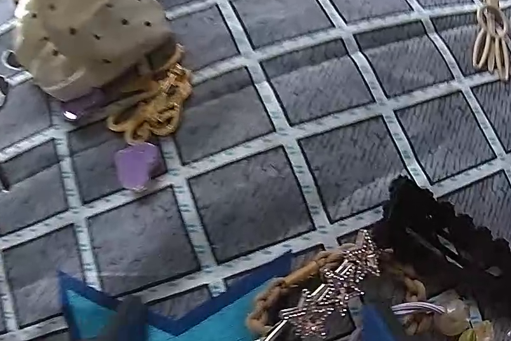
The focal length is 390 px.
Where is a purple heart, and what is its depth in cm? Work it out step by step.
Pixel: (136, 165)
Edge pixels: (116, 171), (161, 163)
Size in pixels = √((161 − 116)² + (171 − 163)²) = 46 px
Physical size ≈ 1.8 cm
Distance = focal length × physical size ÷ size in pixels = 390 × 1.8 ÷ 46 = 15.3 cm
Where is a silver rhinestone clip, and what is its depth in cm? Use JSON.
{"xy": [313, 305], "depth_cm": 12.0}
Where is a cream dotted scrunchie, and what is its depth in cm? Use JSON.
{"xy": [77, 7], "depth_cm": 12.2}
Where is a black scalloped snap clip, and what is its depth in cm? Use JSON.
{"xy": [459, 249], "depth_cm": 13.1}
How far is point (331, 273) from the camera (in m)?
0.124
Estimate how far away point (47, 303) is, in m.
0.135
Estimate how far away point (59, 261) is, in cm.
13.9
